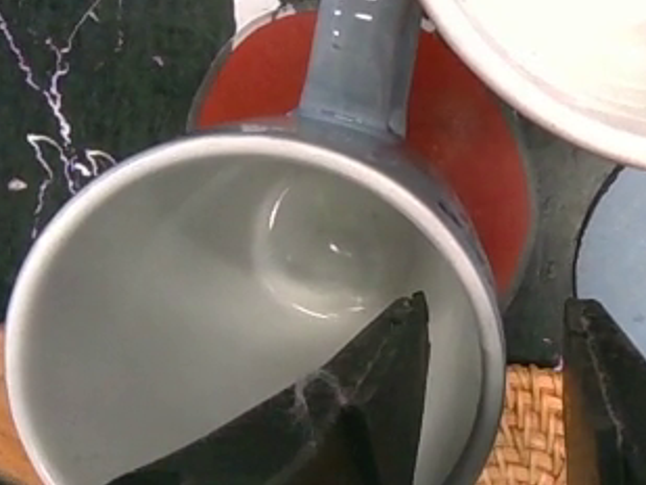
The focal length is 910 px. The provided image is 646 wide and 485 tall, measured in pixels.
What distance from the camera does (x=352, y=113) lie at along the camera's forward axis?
14.4 centimetres

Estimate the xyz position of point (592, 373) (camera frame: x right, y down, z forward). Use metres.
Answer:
(0.031, 0.015, 0.103)

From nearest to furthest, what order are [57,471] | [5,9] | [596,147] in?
[596,147], [57,471], [5,9]

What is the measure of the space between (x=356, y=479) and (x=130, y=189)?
5.6 centimetres

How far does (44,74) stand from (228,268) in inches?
2.95

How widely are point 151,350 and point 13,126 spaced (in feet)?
0.293

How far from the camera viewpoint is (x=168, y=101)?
0.714 feet

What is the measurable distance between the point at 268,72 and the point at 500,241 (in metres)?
0.065

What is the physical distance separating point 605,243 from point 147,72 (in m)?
0.112

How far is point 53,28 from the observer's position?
0.714 feet

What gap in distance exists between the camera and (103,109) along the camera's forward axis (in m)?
0.221

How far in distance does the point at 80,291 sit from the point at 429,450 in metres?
0.056

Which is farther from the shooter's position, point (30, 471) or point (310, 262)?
point (30, 471)

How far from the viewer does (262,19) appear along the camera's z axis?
0.685 feet

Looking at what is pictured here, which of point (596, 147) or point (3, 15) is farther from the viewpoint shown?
point (3, 15)

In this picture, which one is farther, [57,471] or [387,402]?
[57,471]

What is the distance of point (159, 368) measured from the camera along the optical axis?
16.0 cm

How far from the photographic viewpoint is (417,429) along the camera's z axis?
132mm

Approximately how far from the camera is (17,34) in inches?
8.64

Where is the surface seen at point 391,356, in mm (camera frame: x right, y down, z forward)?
(9, 14, 117)

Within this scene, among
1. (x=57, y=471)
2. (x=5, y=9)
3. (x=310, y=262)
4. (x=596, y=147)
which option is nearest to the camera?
(x=596, y=147)

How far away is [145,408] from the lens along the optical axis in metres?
0.156

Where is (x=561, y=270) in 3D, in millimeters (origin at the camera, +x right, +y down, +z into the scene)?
(57, 7, 211)
